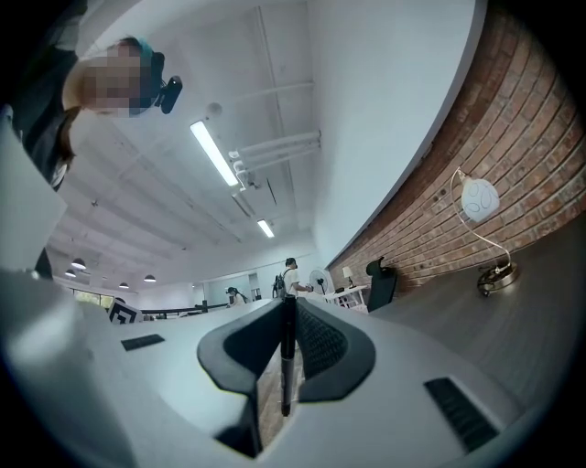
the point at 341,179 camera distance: 1.629 m
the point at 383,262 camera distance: 1.410 m
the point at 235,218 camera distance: 4.312 m
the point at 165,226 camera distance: 3.552 m
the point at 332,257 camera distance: 3.177 m
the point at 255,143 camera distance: 2.139 m
